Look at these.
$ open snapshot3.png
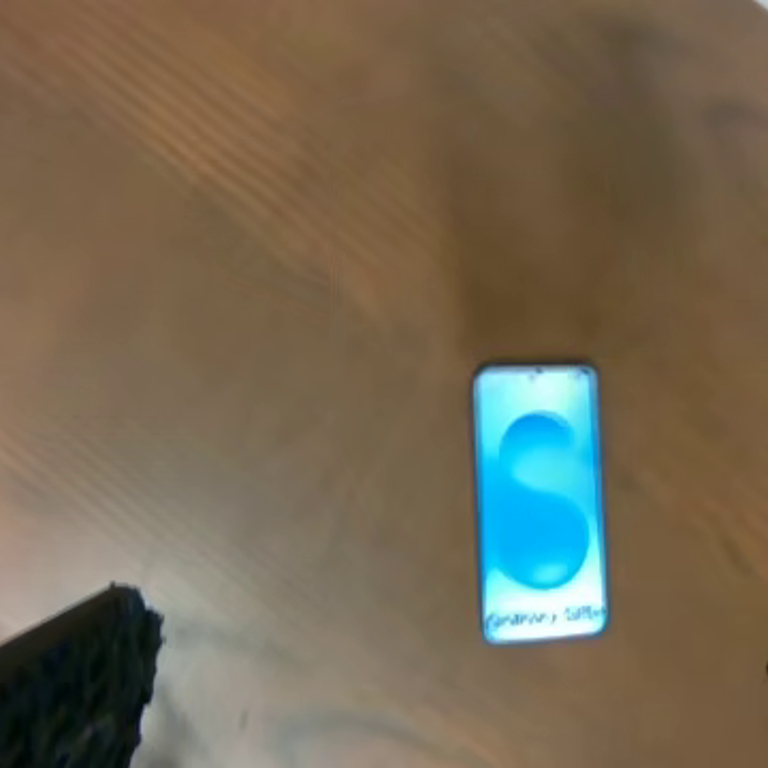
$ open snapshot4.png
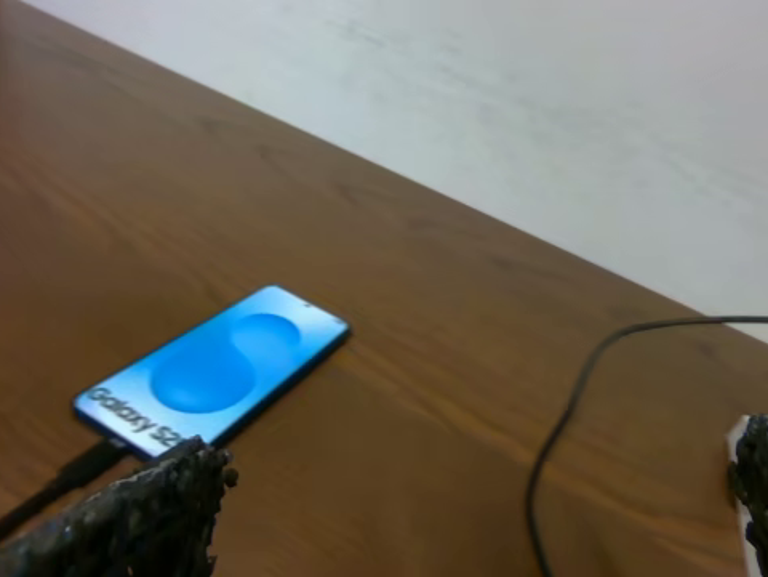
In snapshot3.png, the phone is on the right.
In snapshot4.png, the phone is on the left.
